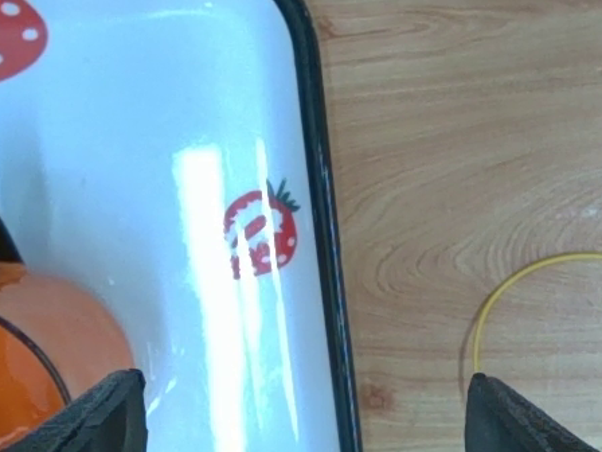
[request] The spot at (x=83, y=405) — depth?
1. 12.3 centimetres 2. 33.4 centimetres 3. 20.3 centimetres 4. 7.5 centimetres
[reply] 1. 12.3 centimetres
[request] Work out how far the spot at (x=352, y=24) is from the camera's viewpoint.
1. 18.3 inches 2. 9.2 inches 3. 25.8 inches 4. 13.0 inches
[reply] 4. 13.0 inches
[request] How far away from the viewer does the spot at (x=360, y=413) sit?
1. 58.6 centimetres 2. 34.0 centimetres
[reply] 2. 34.0 centimetres
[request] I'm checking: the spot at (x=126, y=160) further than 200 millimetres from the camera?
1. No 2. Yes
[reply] 2. Yes
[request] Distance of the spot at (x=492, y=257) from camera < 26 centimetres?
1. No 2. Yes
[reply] 1. No
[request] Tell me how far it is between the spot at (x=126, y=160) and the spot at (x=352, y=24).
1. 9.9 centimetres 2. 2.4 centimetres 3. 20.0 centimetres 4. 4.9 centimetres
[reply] 1. 9.9 centimetres
